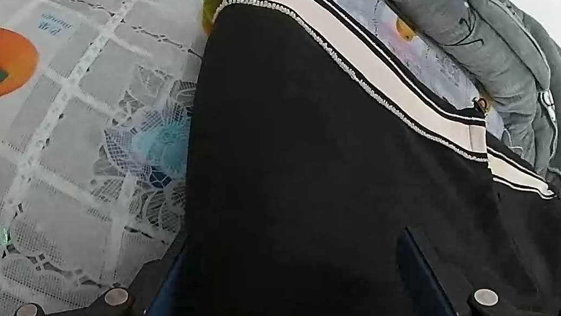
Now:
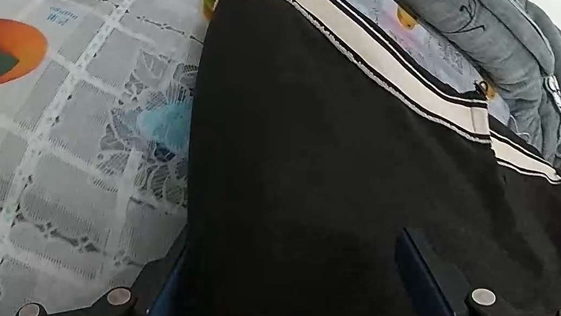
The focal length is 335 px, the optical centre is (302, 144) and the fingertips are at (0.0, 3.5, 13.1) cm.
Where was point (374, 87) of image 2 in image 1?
[375, 105]
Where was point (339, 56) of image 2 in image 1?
[340, 73]
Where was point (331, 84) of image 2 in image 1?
[335, 105]
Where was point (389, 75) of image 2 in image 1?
[390, 92]
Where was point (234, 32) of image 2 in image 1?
[235, 46]
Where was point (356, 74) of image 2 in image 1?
[358, 91]
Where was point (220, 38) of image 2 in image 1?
[219, 52]
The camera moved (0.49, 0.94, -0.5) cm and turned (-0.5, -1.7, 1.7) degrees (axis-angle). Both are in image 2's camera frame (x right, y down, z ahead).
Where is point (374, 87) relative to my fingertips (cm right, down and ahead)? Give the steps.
Match in image 1: (375, 105)
Lens distortion: too large to triangulate
Depth ≈ 20.0 cm
Right of the camera = (x - centre x) * depth / focal length = (374 - 302) * 20.0 / 335 = 4.3 cm
Down from the camera = (y - centre y) * depth / focal length = (87 - 144) * 20.0 / 335 = -3.4 cm
Offset = (right, down, depth) - fingertips = (4.3, -3.4, 20.0) - (0.0, 3.5, 13.1) = (4.3, -6.9, 6.9) cm
Would the fingertips close on that exact spot? no
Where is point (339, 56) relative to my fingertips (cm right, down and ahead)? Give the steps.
Match in image 1: (340, 73)
Lens distortion: too large to triangulate
Depth ≈ 18.9 cm
Right of the camera = (x - centre x) * depth / focal length = (339 - 302) * 18.9 / 335 = 2.1 cm
Down from the camera = (y - centre y) * depth / focal length = (56 - 144) * 18.9 / 335 = -5.0 cm
Offset = (right, down, depth) - fingertips = (2.1, -5.0, 18.9) - (0.0, 3.5, 13.1) = (2.1, -8.5, 5.8) cm
Would the fingertips close on that exact spot? no
